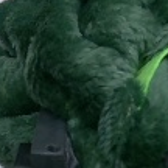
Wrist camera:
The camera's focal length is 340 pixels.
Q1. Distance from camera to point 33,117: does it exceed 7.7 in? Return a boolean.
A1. false

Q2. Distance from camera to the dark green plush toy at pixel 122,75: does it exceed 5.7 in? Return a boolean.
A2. false

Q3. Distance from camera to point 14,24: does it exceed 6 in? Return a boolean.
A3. false

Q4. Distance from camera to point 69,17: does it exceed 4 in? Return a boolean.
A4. false

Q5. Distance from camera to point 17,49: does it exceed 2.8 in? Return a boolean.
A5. true

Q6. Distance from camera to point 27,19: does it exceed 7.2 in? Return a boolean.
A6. false

